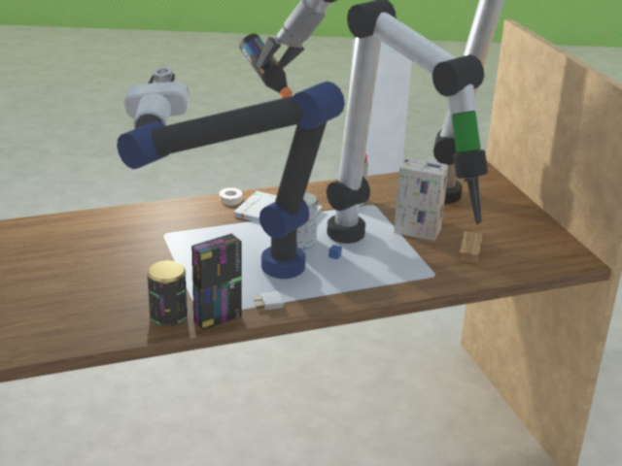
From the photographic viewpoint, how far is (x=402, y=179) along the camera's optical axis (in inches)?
84.11

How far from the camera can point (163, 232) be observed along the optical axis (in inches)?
85.65

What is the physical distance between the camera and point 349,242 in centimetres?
215.3

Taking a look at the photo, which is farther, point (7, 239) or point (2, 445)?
point (2, 445)

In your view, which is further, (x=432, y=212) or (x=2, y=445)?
(x=2, y=445)

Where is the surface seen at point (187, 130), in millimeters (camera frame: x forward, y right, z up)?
(1818, -236, 196)

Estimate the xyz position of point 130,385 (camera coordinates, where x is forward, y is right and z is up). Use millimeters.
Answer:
(2661, -503, -427)

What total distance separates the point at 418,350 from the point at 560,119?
0.921 m

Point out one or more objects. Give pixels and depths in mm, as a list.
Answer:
- bottle [269, 70]: 2273 mm
- box [217, 281]: 1813 mm

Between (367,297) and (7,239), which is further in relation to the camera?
(7,239)

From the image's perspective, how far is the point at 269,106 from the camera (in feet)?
5.929

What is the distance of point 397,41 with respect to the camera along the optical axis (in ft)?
6.099

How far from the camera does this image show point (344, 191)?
209.3 centimetres

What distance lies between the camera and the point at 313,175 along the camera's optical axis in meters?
3.870

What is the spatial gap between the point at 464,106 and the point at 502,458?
1070 mm

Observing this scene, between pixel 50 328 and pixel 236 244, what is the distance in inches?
15.68

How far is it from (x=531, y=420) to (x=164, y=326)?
1.149 metres

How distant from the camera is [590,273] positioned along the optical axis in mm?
2085
